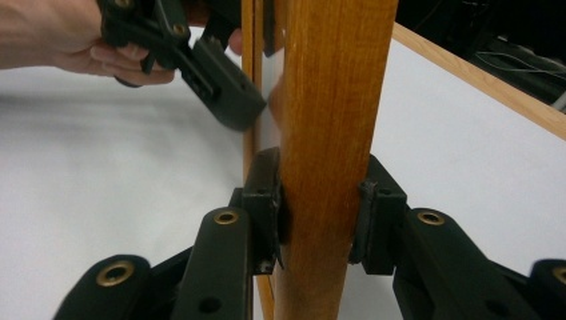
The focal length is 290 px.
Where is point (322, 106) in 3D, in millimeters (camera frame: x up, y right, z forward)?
(13, 10, 70)

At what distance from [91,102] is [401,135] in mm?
313

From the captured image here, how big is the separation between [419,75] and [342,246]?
34.1 centimetres

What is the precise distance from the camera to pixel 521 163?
0.270m

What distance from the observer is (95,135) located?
262 mm

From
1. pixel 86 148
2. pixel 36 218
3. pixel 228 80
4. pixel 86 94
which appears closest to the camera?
pixel 228 80

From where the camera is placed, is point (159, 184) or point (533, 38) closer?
point (159, 184)

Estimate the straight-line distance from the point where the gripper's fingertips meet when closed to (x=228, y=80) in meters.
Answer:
0.055

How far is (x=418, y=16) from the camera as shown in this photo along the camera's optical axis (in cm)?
135.9

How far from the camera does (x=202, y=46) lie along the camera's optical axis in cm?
13.0

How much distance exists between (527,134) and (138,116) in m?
0.396

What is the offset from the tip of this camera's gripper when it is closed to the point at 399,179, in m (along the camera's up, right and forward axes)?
(-0.010, 0.092, 0.136)

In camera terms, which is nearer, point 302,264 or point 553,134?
point 302,264

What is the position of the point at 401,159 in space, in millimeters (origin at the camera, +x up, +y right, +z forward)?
(0, 108, 264)

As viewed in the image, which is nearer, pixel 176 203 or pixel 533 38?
pixel 176 203

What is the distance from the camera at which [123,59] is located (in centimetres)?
21.1

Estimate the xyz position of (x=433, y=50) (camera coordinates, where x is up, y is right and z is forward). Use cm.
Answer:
(16.9, 23.2, 44.4)

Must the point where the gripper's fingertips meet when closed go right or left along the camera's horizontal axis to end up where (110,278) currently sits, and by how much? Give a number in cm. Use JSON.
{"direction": "left", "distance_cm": 4.3}

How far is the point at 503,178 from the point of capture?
0.256 m

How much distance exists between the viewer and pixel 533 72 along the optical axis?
1.625 m

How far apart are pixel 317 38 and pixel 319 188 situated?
3.8 cm

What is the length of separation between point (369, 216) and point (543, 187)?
0.884 feet

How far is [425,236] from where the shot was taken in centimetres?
6.5

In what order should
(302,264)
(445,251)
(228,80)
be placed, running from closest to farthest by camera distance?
(445,251) < (302,264) < (228,80)

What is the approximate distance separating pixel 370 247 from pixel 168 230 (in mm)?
166

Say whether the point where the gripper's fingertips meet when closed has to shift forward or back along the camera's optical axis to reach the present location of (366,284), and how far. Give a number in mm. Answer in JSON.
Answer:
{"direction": "forward", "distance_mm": 78}

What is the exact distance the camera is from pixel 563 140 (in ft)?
0.965
